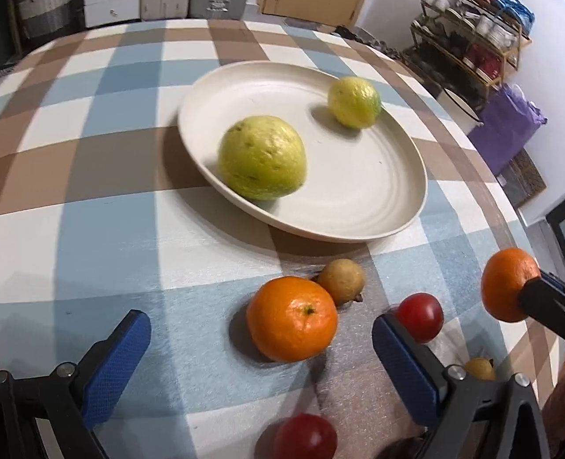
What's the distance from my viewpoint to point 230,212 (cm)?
Approximately 15.9 centimeters.
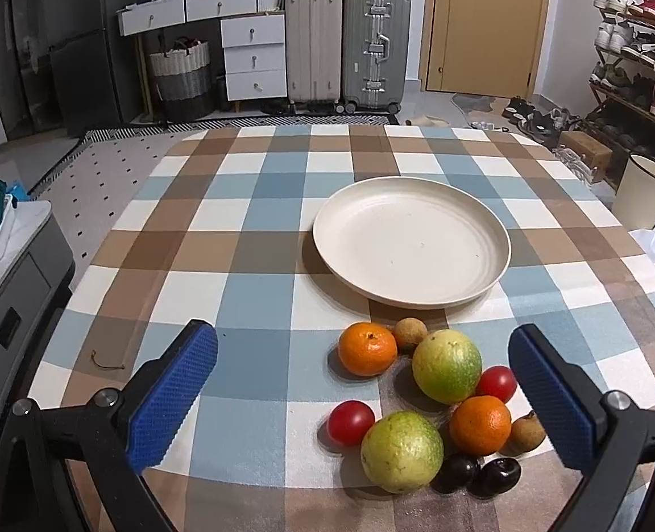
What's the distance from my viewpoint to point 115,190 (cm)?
Approximately 127.1 centimeters.
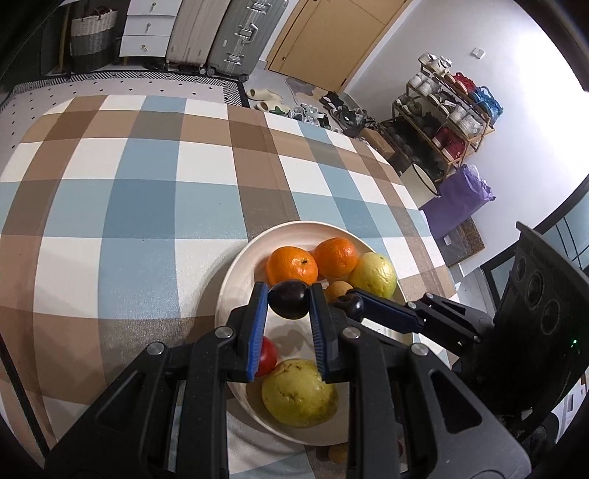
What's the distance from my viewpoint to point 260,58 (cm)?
Approximately 159.7 centimeters.
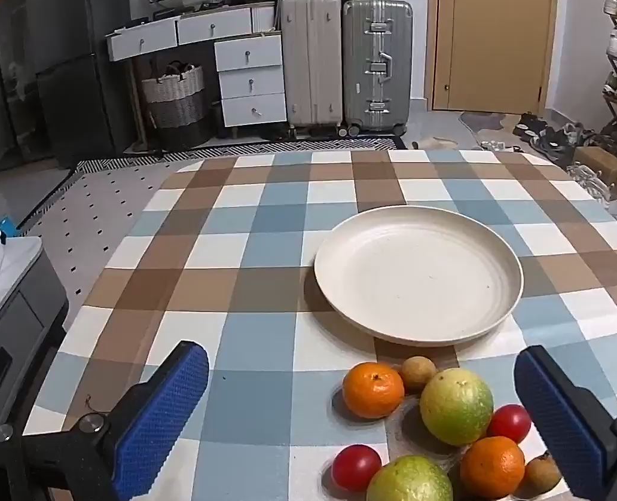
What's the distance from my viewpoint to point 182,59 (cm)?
Approximately 191.0 centimeters.
